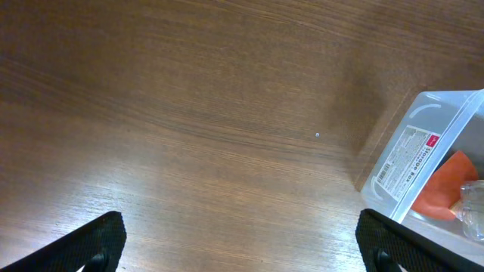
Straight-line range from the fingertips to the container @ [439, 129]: 25.2 cm.
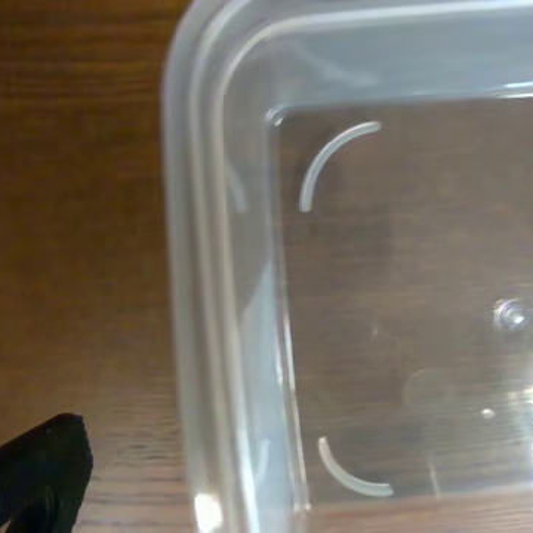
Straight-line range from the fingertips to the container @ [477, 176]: 11.6 cm.
